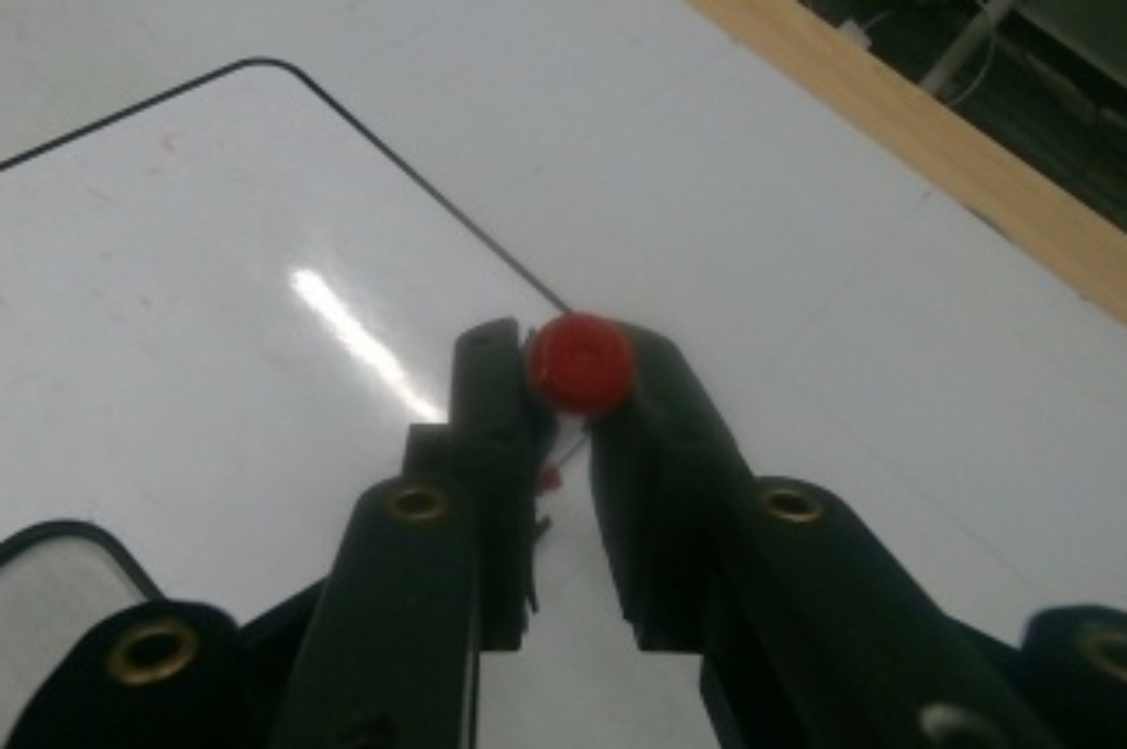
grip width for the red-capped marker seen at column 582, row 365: 12 mm
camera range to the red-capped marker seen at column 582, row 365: 88 mm
